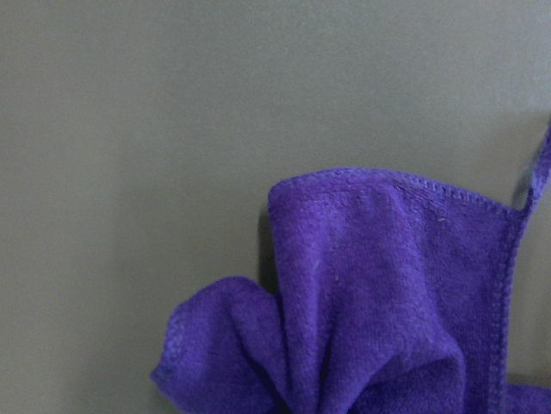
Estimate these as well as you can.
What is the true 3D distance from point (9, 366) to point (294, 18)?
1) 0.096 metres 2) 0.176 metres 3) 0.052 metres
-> 2) 0.176 metres
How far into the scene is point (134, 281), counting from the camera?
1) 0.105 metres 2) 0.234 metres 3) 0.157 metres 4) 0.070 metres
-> 3) 0.157 metres
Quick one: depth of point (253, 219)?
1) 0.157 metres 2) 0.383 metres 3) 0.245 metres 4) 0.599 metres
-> 1) 0.157 metres
